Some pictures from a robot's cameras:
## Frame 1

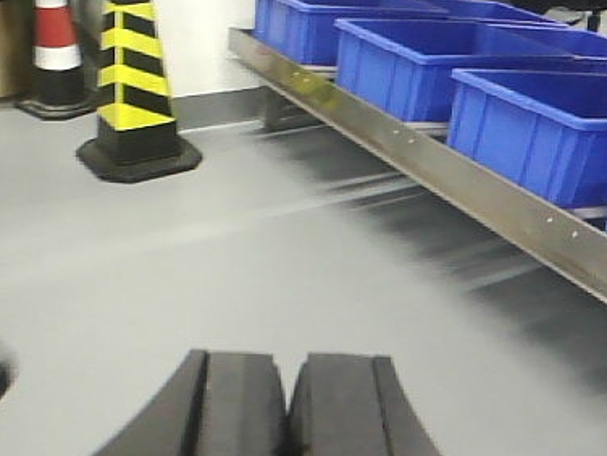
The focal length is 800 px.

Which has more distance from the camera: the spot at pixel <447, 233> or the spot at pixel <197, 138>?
The spot at pixel <197, 138>.
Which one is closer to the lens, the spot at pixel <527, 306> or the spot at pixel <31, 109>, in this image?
The spot at pixel <527, 306>.
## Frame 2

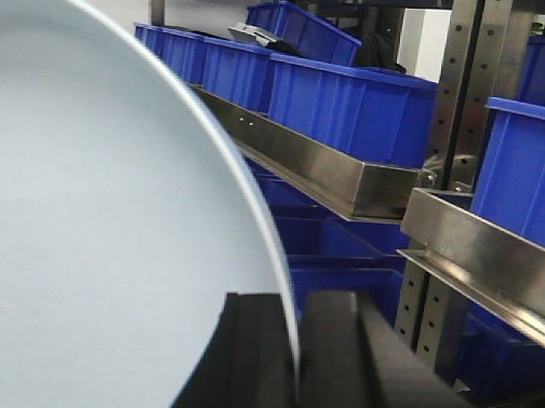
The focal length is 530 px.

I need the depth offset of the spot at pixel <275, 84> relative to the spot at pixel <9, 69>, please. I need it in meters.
Roughly 1.00 metres.
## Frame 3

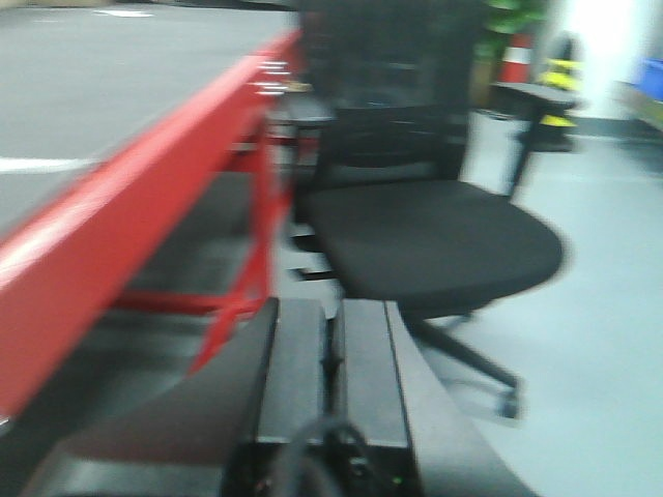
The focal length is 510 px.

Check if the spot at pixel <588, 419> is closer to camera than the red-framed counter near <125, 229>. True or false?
False.
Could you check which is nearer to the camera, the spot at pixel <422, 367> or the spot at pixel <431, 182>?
The spot at pixel <422, 367>.
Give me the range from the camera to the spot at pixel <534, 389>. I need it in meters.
Roughly 1.28 metres.
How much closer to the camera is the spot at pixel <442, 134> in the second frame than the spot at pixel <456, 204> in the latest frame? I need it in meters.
0.35 metres.
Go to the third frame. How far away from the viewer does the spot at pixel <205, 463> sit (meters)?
Roughly 0.06 metres.
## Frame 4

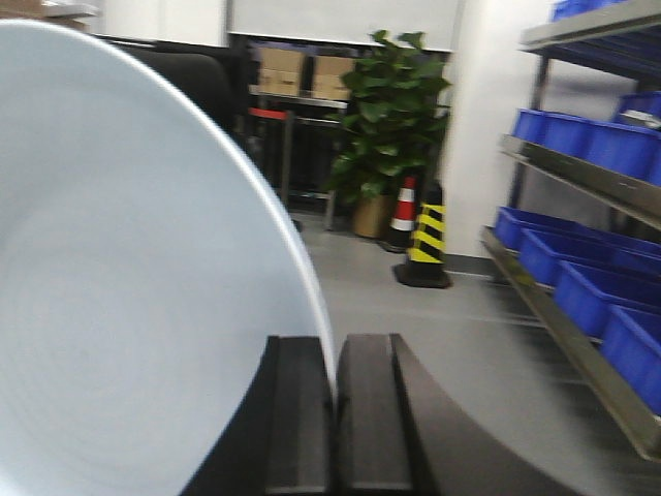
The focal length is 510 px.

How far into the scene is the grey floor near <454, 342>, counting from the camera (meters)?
Roughly 2.24 metres.
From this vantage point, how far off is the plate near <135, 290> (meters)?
Roughly 0.15 metres.
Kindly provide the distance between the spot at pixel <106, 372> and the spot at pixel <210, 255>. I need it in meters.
Roughly 0.05 metres.
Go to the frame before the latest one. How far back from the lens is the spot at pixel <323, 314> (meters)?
Roughly 0.12 metres.
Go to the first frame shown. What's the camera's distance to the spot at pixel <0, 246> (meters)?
Roughly 2.03 metres.
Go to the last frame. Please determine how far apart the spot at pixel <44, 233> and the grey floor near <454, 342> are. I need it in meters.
Roughly 2.23 metres.
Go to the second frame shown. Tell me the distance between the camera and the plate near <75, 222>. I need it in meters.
Roughly 0.17 metres.
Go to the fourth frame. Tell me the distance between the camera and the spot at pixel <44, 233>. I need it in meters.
Roughly 0.16 metres.
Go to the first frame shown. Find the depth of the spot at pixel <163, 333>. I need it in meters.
Roughly 1.66 metres.
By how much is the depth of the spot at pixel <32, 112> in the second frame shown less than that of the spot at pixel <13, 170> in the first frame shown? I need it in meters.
2.33 metres.
